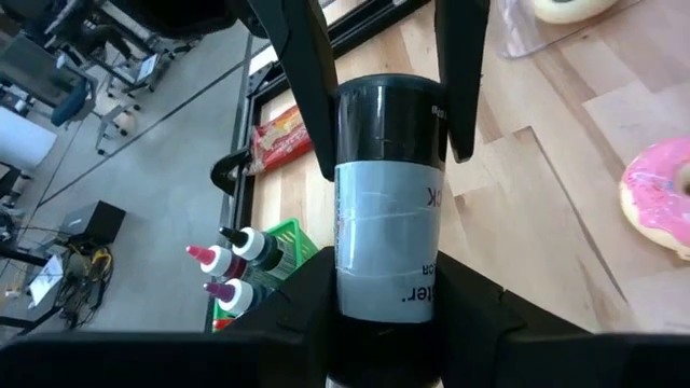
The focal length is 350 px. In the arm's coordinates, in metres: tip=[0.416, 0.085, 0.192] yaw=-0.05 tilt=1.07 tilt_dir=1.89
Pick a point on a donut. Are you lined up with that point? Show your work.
Donut: at (654, 182)
Where the gripper would land if lowered straight down: (380, 258)
Offset right in the picture ≈ 0.115 m
Offset up in the picture ≈ 0.091 m
Picture right, in the arm's axes = (cos(yaw), sin(yaw)) = (cos(-0.05), sin(-0.05)) = (0.999, -0.050)
Picture up, in the arm's axes = (-sin(yaw), cos(yaw)) = (0.050, 0.999)
Move = offset right × picture right + offset up × picture up = 0.115 × (0.999, -0.050) + 0.091 × (0.050, 0.999) = (0.119, 0.085) m
Goal = tip + move = (0.416, 0.085) + (0.119, 0.085) = (0.535, 0.170) m
Distance to move = √(0.119² + 0.085²) = 0.146 m
Lined up (within 0.02 m)? 0.146 ≥ 0.02, so no
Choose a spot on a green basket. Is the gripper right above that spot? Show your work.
Green basket: at (288, 232)
Where the gripper would land if lowered straight down: (380, 258)
Offset right in the picture ≈ -0.178 m
Offset up in the picture ≈ 0.129 m
Picture right, in the arm's axes = (cos(yaw), sin(yaw)) = (cos(-0.05), sin(-0.05)) = (0.999, -0.050)
Picture up, in the arm's axes = (-sin(yaw), cos(yaw)) = (0.050, 0.999)
Move = offset right × picture right + offset up × picture up = -0.178 × (0.999, -0.050) + 0.129 × (0.050, 0.999) = (-0.171, 0.138) m
Goal = tip + move = (0.416, 0.085) + (-0.171, 0.138) = (0.245, 0.223) m
Distance to move = √((-0.171)² + 0.138²) = 0.220 m
Lined up (within 0.02 m)? 0.220 ≥ 0.02, so no
